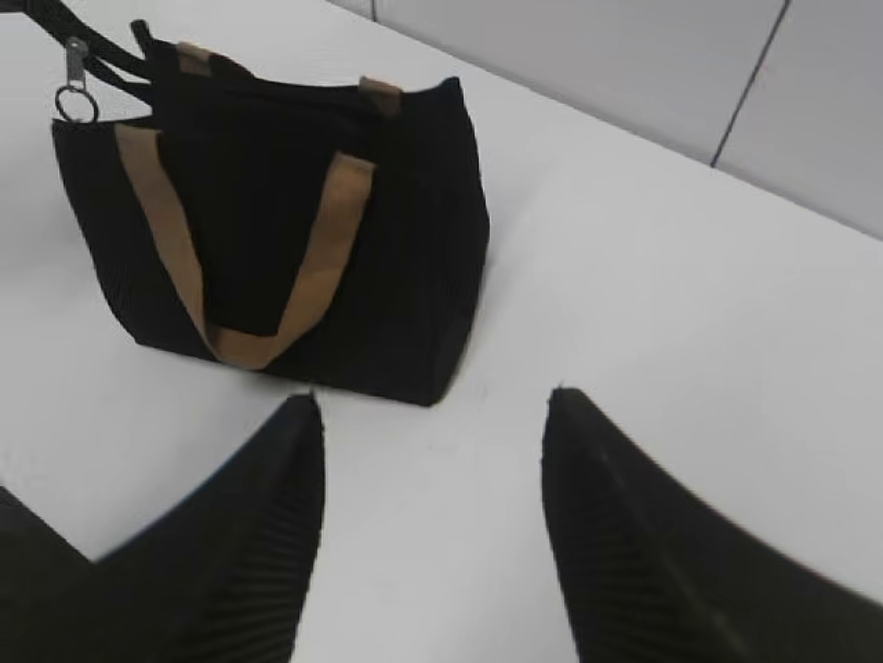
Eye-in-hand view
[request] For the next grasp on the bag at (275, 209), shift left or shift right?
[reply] left
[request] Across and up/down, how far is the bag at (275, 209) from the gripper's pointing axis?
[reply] left 9 cm and down 4 cm
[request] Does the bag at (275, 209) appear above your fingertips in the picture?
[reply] yes
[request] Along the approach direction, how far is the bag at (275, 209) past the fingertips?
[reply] 30 cm
